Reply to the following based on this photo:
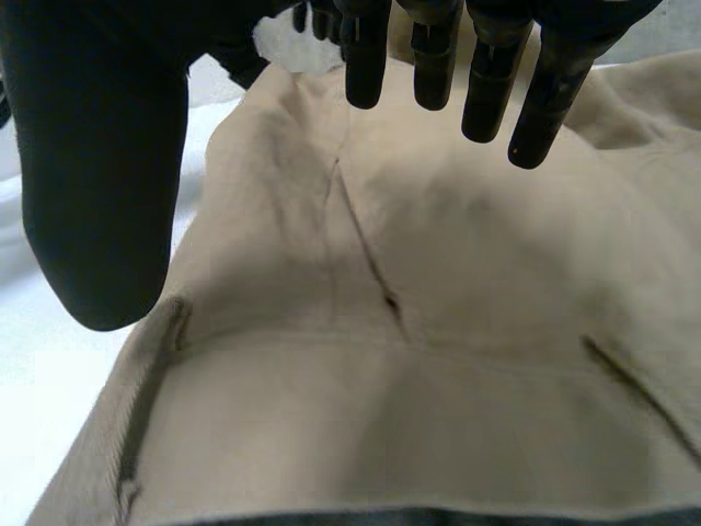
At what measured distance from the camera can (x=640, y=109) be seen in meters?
0.393

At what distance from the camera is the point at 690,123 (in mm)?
358

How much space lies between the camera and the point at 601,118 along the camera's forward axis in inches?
15.24

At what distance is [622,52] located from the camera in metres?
0.584

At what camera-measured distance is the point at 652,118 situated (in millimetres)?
367

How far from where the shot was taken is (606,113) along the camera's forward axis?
39.2cm
